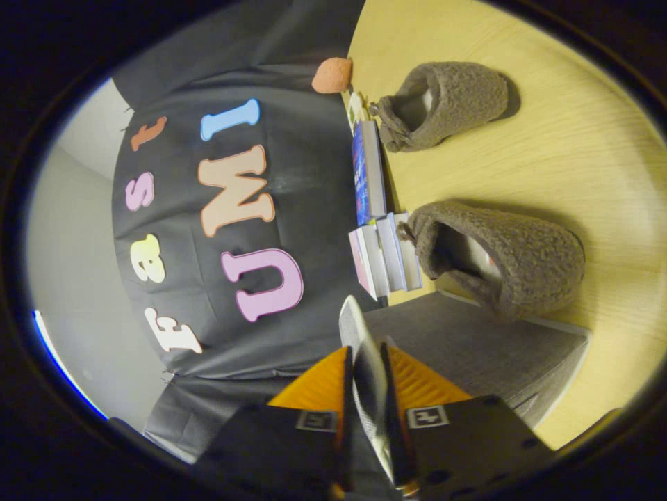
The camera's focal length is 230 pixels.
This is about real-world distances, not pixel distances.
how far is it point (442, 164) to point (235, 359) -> 104.7 cm
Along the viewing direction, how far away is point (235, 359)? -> 82.2 cm
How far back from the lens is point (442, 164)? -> 24.6 cm
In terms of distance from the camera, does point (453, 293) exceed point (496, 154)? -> yes
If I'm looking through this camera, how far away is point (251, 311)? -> 81.3 cm
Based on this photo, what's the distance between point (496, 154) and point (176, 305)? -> 110.8 cm
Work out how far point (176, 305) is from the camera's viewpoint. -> 78.6 cm
